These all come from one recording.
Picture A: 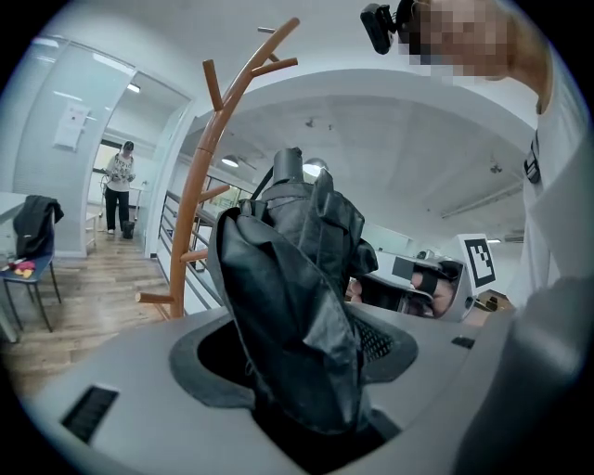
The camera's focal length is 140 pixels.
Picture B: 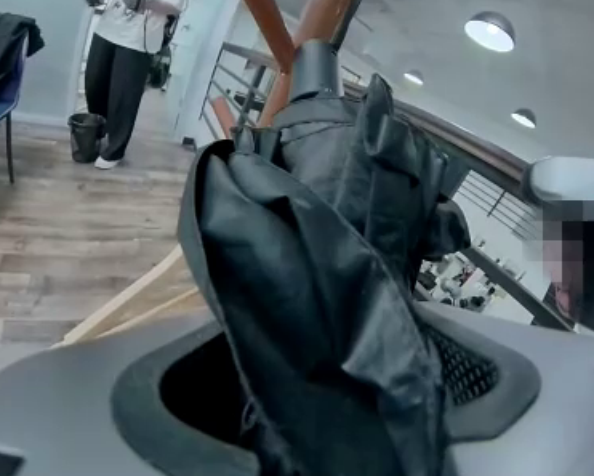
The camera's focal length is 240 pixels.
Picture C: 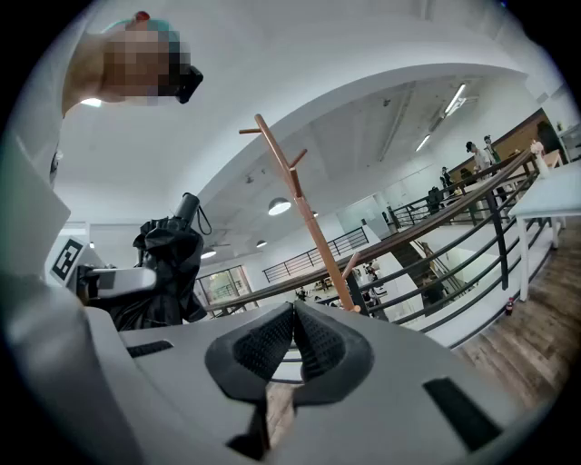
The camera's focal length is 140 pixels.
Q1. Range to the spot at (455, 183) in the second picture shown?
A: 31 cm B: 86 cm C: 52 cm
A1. C: 52 cm

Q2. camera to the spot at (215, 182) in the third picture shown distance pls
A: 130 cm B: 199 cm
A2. A: 130 cm

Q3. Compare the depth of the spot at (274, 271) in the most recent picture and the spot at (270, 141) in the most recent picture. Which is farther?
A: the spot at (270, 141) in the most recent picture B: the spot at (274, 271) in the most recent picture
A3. B: the spot at (274, 271) in the most recent picture

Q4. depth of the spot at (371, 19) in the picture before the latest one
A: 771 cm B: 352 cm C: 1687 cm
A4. B: 352 cm

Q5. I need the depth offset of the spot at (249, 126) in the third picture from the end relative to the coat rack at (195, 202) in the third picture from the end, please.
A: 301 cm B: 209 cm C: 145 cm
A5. A: 301 cm

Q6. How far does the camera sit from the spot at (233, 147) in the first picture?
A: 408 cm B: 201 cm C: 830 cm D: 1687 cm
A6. A: 408 cm

